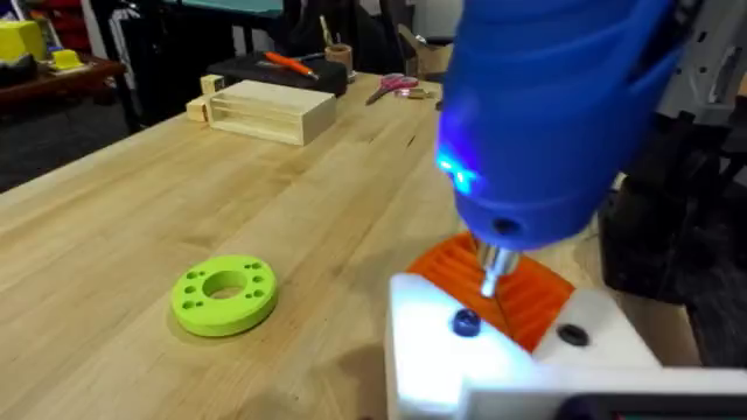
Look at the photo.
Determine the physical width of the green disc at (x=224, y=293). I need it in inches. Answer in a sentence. Edge to edge, the green disc at (x=224, y=293) spans 3.4 in.
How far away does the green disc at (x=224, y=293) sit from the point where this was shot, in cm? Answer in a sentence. The estimated depth of the green disc at (x=224, y=293) from the camera is 38.9 cm.
